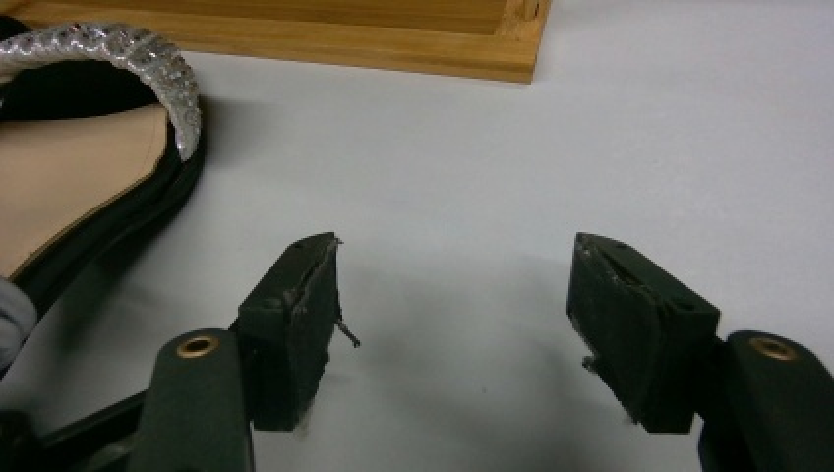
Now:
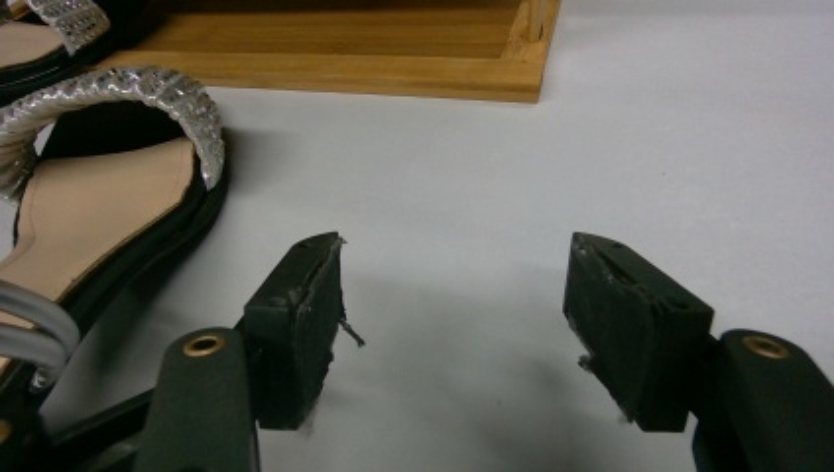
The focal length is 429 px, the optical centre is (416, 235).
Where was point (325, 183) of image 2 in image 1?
[309, 159]
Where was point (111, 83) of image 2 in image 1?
[74, 40]
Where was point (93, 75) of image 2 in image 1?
[54, 30]
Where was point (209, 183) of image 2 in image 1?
[184, 154]
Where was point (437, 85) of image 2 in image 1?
[428, 60]
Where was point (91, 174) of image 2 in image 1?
[53, 139]
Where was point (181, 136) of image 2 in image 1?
[154, 102]
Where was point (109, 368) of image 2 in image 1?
[73, 348]
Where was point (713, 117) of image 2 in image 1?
[706, 105]
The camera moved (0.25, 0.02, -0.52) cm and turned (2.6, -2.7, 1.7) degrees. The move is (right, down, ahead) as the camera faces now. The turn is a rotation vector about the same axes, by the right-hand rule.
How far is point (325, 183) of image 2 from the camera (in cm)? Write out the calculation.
Match in image 1: (309, 159)
Lens distortion: small
Without the rotation = (309, 159) rotated by (-2.6, 2.7, -1.7) degrees = (329, 182)
Shift in x = 329 − 325 = 4 px, too small to triangulate
Depth ≈ 17.7 cm
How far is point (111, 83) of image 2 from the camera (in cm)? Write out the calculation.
Match in image 1: (74, 40)
Lens distortion: small
Without the rotation = (74, 40) rotated by (-2.6, 2.7, -1.7) degrees = (107, 79)
Shift in x = 107 − 111 = -4 px, too small to triangulate
Depth ≈ 15.3 cm
